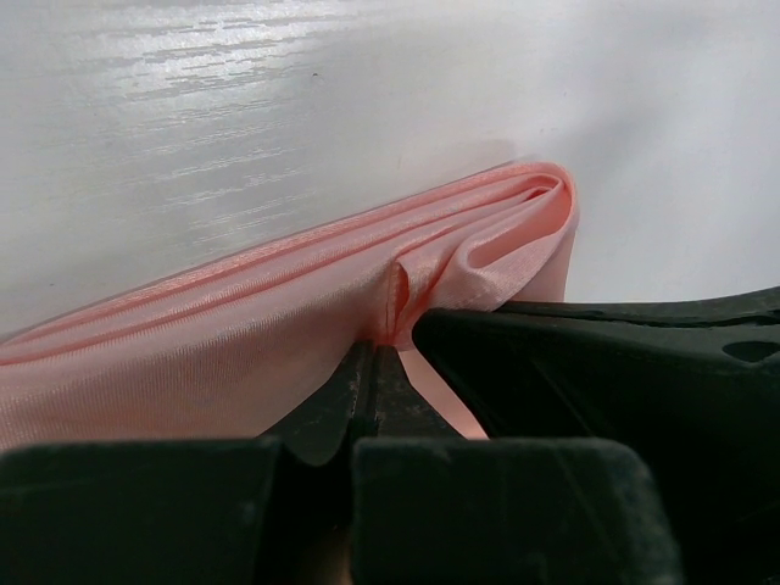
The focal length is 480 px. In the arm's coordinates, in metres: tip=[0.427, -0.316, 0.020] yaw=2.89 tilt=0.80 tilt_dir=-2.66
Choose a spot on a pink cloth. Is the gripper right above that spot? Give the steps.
Pink cloth: at (210, 352)
Where the gripper would land: (366, 345)
Gap right in the picture ≈ -0.048 m
Gap up in the picture ≈ 0.015 m
Picture right, in the arm's axes = (cos(yaw), sin(yaw)) = (cos(2.89), sin(2.89)) = (-0.969, 0.249)
Picture up, in the arm's axes = (-sin(yaw), cos(yaw)) = (-0.249, -0.969)
Move = gap right × picture right + gap up × picture up = -0.048 × (-0.969, 0.249) + 0.015 × (-0.249, -0.969) = (0.043, -0.026) m
Goal = tip + move = (0.427, -0.316) + (0.043, -0.026) = (0.470, -0.342) m
Distance to move = √(0.043² + (-0.026)²) = 0.050 m
Lined up (within 0.02 m)? 0.050 ≥ 0.02, so no
